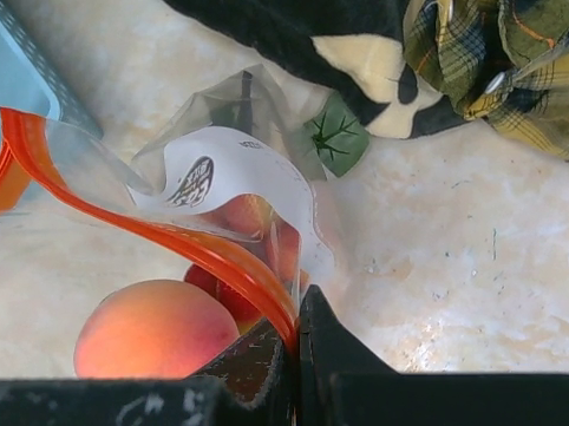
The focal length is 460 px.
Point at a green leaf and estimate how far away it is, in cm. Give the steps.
Location: (340, 136)
Edges: (319, 113), (356, 162)
Apparent span = √((356 − 319)² + (162 − 113)²) = 61 px
Physical span ≈ 5.1 cm
Distance from the camera = focal length × physical span ÷ apparent span = 460 × 5.1 ÷ 61 = 38.5 cm
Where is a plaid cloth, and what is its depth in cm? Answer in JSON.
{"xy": [555, 39], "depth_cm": 21.5}
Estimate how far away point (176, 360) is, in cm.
17.7
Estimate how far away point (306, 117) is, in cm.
38.1
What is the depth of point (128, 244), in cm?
38.1
